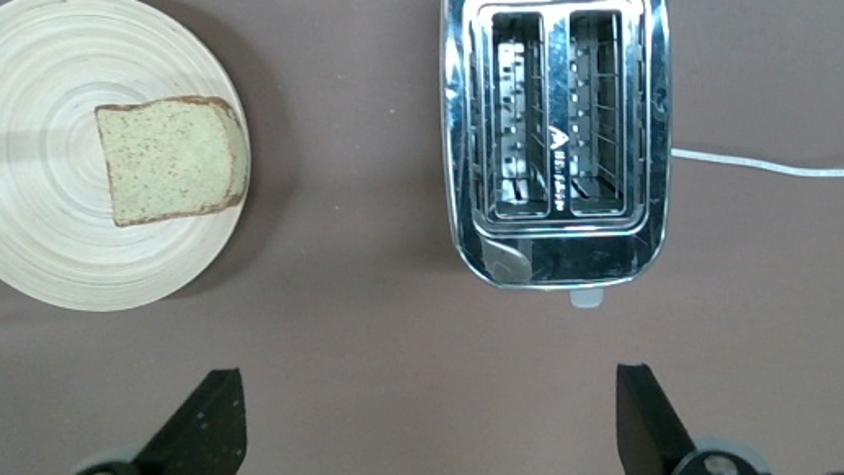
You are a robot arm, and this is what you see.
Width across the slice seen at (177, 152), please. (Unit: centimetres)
About 13.9 cm.

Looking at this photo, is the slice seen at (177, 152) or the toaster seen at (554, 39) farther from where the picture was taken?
The slice.

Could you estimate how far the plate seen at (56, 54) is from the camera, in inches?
About 23.4 in.

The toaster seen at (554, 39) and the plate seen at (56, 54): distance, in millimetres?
About 479 mm.

